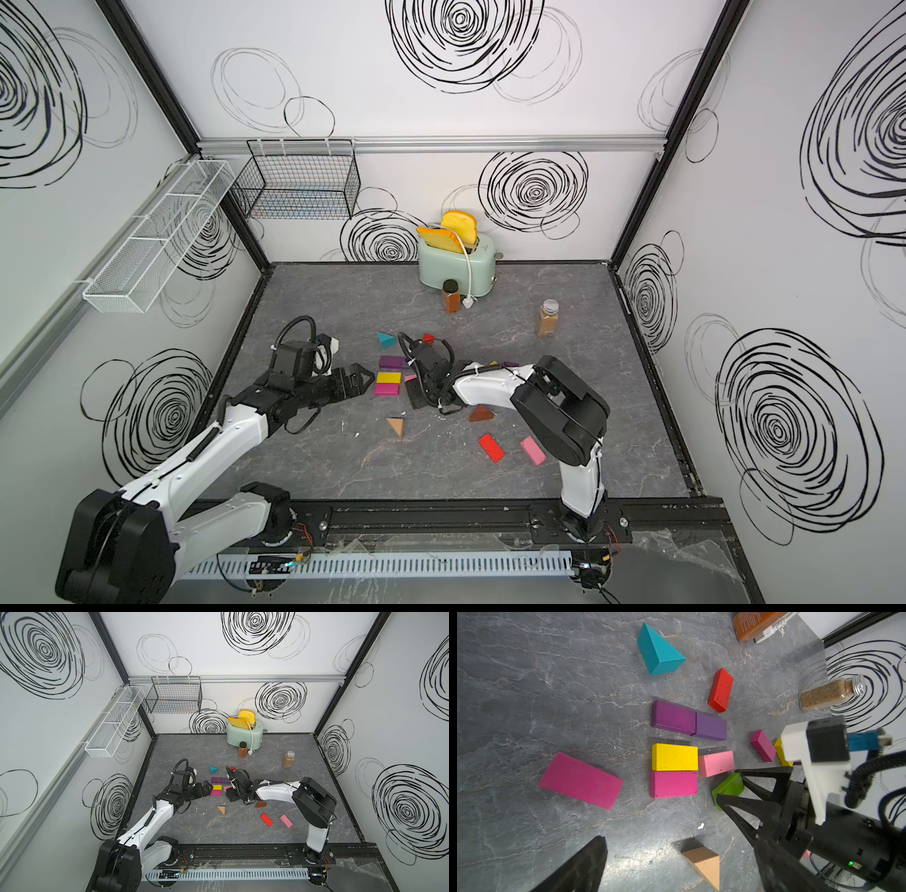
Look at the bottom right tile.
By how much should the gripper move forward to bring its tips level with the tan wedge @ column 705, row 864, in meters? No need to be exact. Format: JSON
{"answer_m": 0.05}

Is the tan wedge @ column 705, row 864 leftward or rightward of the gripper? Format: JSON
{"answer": "right"}

